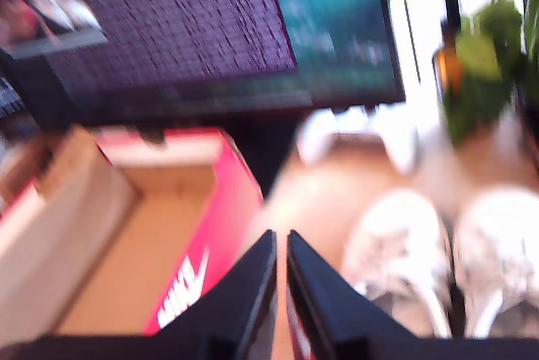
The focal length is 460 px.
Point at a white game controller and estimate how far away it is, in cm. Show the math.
Pixel: (390, 124)
Endpoints: (297, 139), (417, 139)
Span in the image = 417 - 297 = 120 px
Physical span ~ 15.4 cm
Distance from the camera = focal length * physical span / span in the image = 460 * 15.4 / 120 = 59.0 cm
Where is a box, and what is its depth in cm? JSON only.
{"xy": [133, 225], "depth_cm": 63.3}
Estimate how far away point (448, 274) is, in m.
0.394
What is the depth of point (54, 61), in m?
0.602
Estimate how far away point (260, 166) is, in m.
0.625
